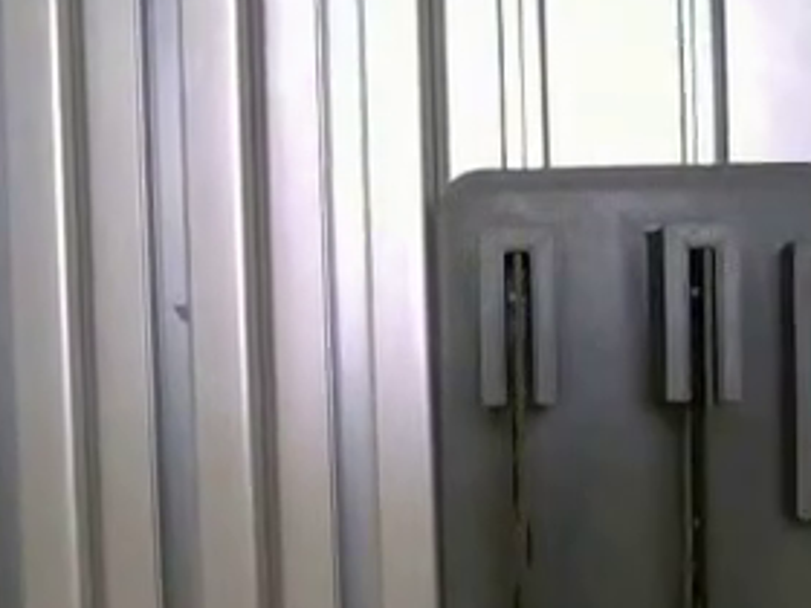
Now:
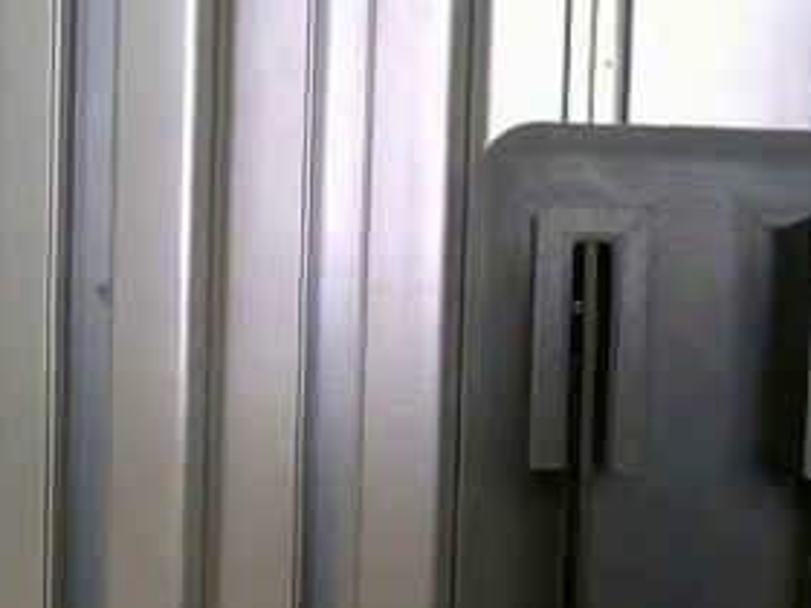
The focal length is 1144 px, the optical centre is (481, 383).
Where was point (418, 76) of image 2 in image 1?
[397, 144]
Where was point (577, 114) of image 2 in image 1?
[512, 164]
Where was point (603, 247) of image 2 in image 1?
[524, 255]
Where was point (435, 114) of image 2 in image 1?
[413, 171]
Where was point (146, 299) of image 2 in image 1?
[214, 313]
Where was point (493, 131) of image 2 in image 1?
[451, 179]
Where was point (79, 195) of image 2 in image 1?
[162, 242]
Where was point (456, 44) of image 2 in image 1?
[422, 120]
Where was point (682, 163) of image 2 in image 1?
[583, 195]
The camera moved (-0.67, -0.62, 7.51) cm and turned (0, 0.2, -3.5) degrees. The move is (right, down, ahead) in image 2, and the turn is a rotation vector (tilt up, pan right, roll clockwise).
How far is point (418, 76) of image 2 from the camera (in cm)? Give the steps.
In image 1: (397, 144)
Lens distortion: small
Corrected for the turn = (397, 144) rotated by (0, -0.2, 3.5) degrees = (408, 139)
Shift in y = 139 - 76 = 63 px
Pixels from centre = 139 - 383 = -244 px
Depth = (focal length * move down - pixels from centre * move ahead) / shift = (1144 * (-0.62) - (-244) * 7.51) / 63 = (-709.28 - (-1832.44)) / 63 = 1123.16 / 63 = 17.8 cm
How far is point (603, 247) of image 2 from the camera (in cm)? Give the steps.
In image 1: (524, 255)
Lens distortion: small
Corrected for the turn = (524, 255) rotated by (0, -0.2, 3.5) degrees = (528, 258)
Shift in x = 528 - 603 = -75 px
Pixels from centre = 528 - 481 = 47 px
Depth = (focal length * move right - pixels from centre * move ahead) / shift = (1144 * (-0.67) - 47 * 7.51) / (-75) = (-766.48 - 352.97) / (-75) = -1119.45 / (-75) = 14.9 cm
